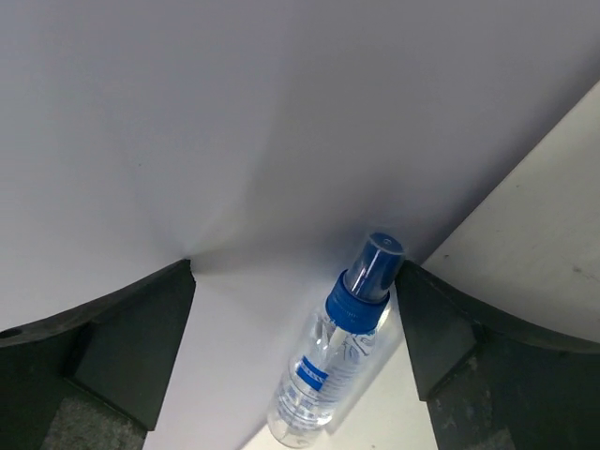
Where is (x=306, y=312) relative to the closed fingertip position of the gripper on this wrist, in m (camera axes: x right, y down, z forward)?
(0.005, 0.021, 0.015)

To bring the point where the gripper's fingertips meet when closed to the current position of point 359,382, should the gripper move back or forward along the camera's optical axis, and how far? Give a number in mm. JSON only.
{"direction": "forward", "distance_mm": 22}

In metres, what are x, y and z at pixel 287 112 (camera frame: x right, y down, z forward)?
(-0.006, -0.033, 0.109)

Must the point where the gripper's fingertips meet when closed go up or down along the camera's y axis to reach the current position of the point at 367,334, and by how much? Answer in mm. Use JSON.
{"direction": "down", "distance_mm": 24}

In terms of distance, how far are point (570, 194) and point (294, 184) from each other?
80mm

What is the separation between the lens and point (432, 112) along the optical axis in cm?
10.9

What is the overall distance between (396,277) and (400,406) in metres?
0.05

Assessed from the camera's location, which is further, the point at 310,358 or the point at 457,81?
the point at 310,358

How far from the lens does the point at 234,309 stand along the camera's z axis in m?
0.16

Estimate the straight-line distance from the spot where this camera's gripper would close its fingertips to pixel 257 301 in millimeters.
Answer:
25

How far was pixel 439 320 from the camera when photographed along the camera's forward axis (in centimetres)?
10.0

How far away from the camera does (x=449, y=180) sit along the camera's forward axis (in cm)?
12.2

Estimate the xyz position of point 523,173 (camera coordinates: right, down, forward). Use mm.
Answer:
(65, -15, 110)

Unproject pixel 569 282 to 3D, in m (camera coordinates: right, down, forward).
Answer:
(0.068, 0.016, 0.095)

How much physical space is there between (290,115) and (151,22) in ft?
0.14

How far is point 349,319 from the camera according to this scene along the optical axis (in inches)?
5.37

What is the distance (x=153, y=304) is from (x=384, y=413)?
0.10 meters

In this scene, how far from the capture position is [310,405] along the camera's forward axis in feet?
0.52

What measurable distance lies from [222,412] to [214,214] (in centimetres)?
15.2

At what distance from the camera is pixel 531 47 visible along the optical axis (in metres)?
0.10

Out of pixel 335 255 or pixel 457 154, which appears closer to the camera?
pixel 457 154

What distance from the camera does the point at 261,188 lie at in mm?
125

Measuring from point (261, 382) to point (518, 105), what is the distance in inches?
7.08

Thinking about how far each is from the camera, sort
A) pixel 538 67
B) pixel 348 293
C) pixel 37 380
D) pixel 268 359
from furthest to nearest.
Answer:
pixel 268 359 > pixel 348 293 > pixel 538 67 > pixel 37 380

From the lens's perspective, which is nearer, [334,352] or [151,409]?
[151,409]

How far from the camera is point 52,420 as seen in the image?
70 mm

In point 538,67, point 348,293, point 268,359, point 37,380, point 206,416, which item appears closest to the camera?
point 37,380
